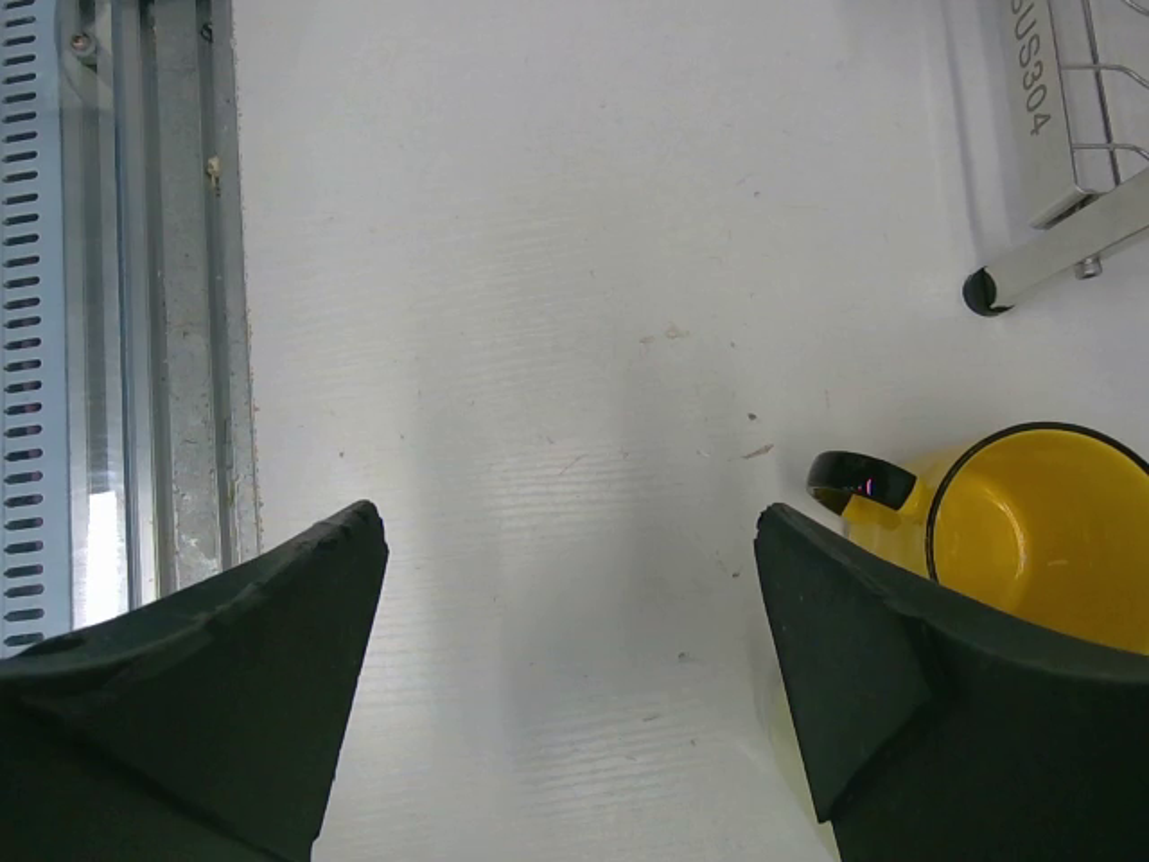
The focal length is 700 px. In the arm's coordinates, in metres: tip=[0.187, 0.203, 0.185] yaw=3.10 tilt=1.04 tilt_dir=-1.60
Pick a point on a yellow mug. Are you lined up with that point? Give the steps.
Yellow mug: pixel (1060, 539)
Where the gripper would land, going straight down: (581, 533)
Gap right in the image ≈ 0.197 m
Gap up in the image ≈ -0.003 m
Image right, in the arm's axes = (cos(yaw), sin(yaw)) = (cos(3.10), sin(3.10)) = (-0.999, 0.042)
Image up, in the arm's axes = (-sin(yaw), cos(yaw)) = (-0.042, -0.999)
Move = gap right × image right + gap up × image up = 0.197 × (-0.999, 0.042) + (-0.003) × (-0.042, -0.999) = (-0.197, 0.011) m
Goal = tip + move = (0.187, 0.203) + (-0.197, 0.011) = (-0.010, 0.214) m
Distance to move = √((-0.197)² + 0.011²) = 0.197 m
Lined up (within 0.02 m)? 0.197 ≥ 0.02, so no
